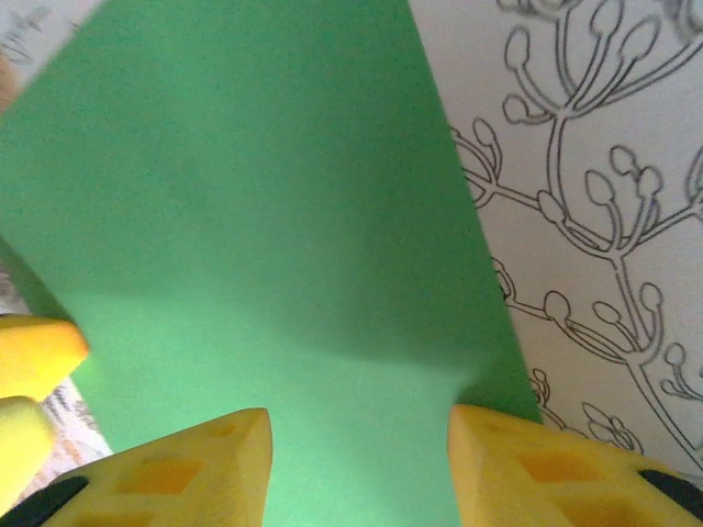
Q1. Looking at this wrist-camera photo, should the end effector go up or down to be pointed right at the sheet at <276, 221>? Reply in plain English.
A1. Aiming the end effector at the sheet at <276, 221> requires, in the camera image, a move up.

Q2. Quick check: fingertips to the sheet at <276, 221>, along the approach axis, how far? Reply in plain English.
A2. The fingertips would draw level with the sheet at <276, 221> after a forward move of 2.3 cm.

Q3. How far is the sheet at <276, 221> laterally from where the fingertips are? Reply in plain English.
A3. To line the gripper up with the sheet at <276, 221>, it needs to move 1.9 cm to the left.

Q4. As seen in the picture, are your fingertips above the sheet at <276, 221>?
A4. No.

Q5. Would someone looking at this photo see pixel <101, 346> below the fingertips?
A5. No.

